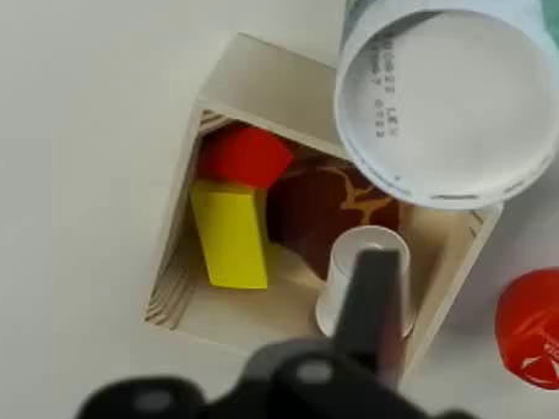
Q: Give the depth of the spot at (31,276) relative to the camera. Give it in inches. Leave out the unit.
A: 20.6
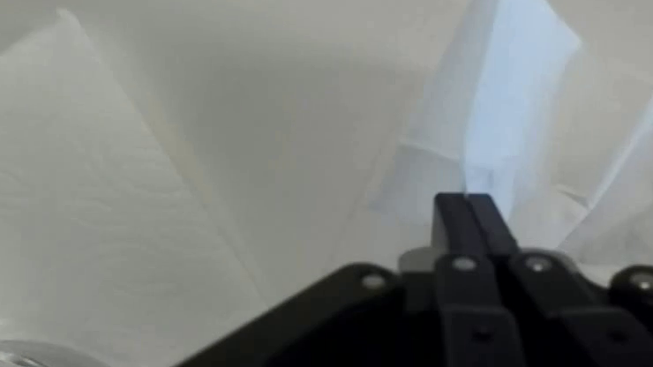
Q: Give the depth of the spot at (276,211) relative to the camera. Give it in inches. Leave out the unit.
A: 10.3
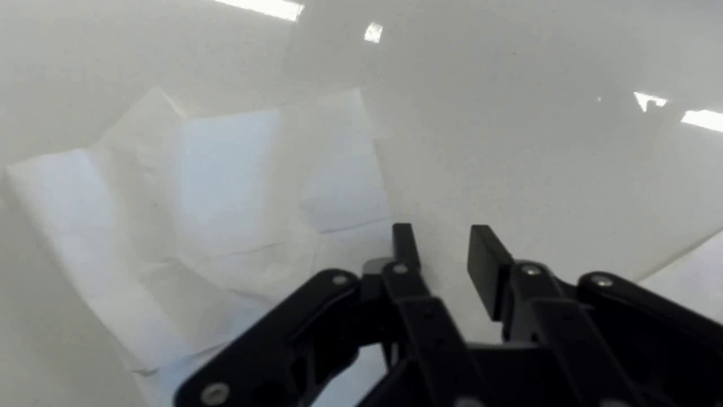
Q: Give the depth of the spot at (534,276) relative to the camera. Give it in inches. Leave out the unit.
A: 4.9
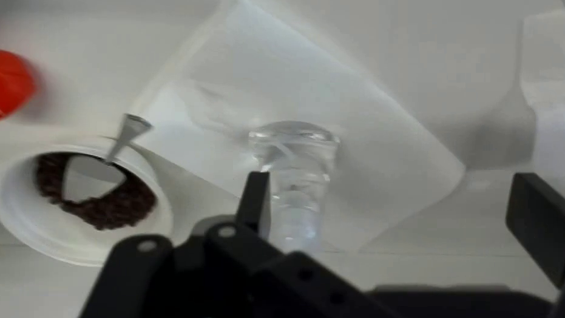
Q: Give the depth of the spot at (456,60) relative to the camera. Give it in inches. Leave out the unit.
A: 14.6
